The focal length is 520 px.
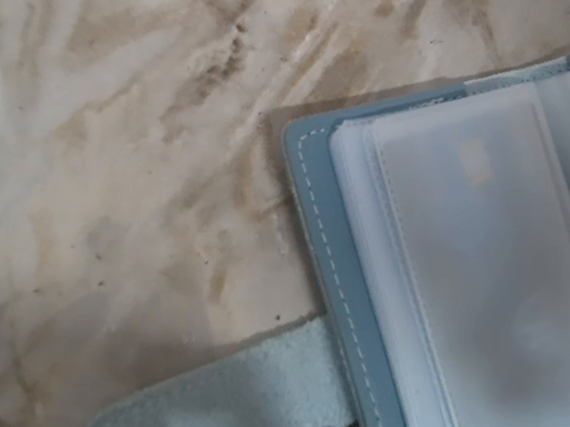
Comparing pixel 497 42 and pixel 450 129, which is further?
pixel 497 42

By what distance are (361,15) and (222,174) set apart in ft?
0.188

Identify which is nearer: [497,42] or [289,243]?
[289,243]

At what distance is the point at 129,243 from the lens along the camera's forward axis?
0.104 metres

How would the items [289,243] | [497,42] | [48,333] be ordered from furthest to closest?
[497,42] > [289,243] > [48,333]

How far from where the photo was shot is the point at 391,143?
0.125 meters

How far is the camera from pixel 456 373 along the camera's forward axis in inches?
4.88

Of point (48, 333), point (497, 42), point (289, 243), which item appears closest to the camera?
point (48, 333)

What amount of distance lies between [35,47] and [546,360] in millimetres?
136

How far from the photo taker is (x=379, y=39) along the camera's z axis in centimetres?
13.8

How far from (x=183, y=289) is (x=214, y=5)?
61mm

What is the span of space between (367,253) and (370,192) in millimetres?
13

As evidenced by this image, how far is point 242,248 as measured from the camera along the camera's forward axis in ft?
0.373

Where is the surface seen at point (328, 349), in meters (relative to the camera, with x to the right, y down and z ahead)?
(0.009, 0.027, 0.117)

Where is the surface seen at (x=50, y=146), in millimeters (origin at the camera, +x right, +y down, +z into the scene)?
(-46, -12, 99)

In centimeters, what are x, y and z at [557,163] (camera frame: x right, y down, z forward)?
(7.3, -1.3, 14.6)

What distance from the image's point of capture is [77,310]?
98mm

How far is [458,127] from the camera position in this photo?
0.133 m

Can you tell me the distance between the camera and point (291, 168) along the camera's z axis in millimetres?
115

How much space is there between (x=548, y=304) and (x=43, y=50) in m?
0.132

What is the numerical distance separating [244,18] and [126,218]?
2.06 inches

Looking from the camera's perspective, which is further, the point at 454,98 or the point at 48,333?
the point at 454,98

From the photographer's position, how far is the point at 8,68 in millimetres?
97
